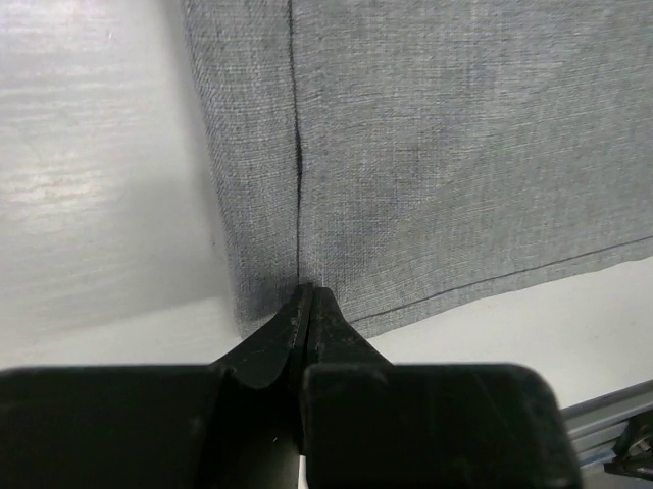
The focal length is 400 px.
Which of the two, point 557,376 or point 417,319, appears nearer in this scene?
point 417,319

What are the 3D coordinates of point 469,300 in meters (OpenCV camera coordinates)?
(0.067, 0.024, 0.190)

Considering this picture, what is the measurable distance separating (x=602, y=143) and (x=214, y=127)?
0.16m

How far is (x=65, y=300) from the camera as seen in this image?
5.34 inches

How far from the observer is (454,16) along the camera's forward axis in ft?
0.40

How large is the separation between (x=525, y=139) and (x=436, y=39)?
58 millimetres

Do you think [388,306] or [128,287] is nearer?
[128,287]

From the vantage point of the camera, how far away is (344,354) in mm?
83

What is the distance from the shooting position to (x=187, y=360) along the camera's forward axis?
0.17m

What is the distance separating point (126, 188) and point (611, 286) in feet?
0.84

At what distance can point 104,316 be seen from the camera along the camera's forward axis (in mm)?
143

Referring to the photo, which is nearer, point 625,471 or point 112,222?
point 112,222

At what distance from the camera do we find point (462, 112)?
13.9cm

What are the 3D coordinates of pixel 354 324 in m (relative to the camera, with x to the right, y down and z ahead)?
(0.011, 0.032, 0.172)

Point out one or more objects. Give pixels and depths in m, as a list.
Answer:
- napkin [459,153]: 0.147 m

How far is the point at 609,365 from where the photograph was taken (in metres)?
0.28

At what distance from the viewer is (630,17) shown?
14.2cm

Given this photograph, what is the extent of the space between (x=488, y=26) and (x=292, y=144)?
7.4 cm
